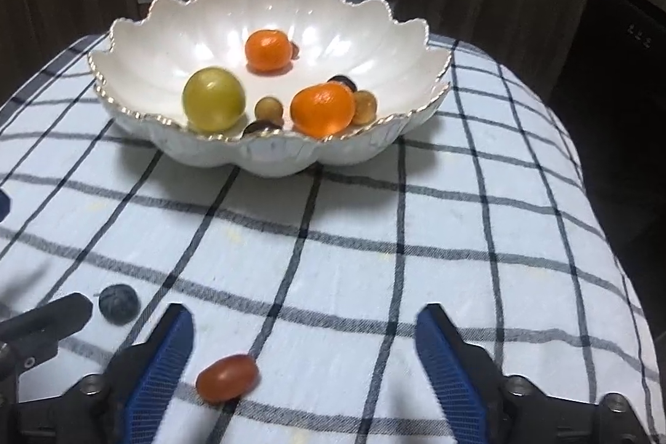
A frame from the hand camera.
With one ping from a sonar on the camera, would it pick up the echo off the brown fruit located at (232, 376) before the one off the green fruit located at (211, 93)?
yes
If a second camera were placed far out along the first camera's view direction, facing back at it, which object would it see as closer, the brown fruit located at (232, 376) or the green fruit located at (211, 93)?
the green fruit
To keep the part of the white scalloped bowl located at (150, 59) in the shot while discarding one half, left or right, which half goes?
right
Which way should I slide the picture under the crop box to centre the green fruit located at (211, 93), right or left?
right
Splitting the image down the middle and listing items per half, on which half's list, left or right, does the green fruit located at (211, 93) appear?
left
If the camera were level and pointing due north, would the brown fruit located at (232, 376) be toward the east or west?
west
